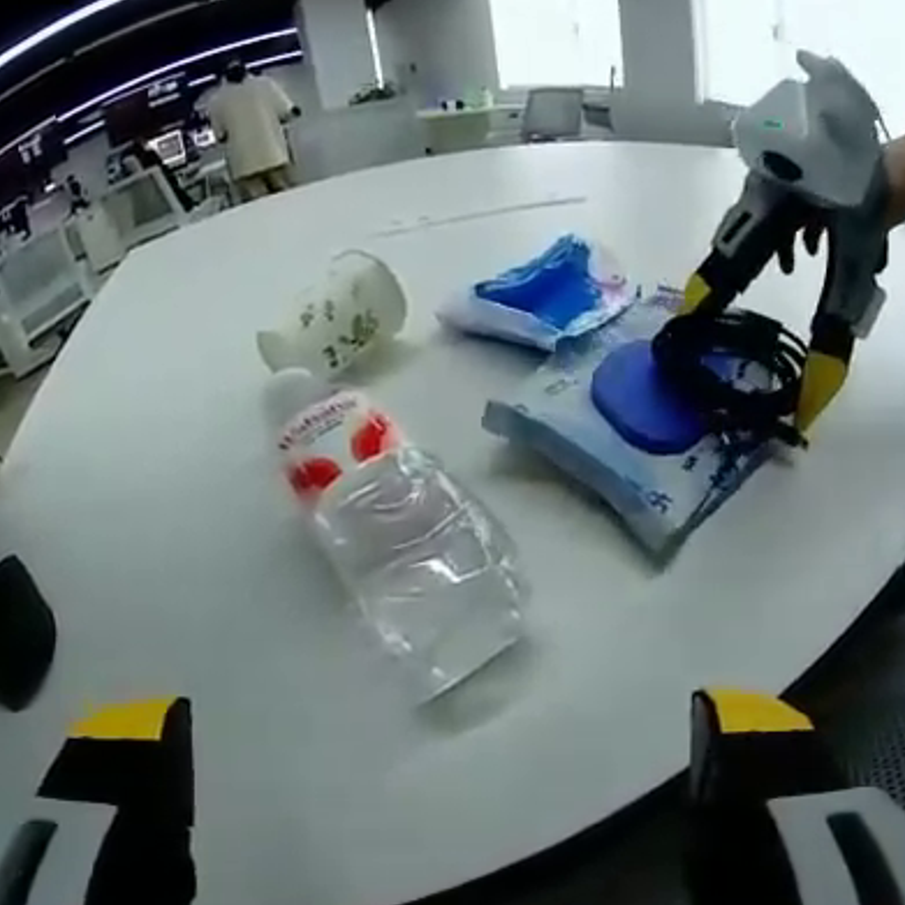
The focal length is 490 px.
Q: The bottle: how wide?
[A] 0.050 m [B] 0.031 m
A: [A] 0.050 m
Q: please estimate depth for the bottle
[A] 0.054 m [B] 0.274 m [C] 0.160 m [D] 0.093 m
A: [C] 0.160 m
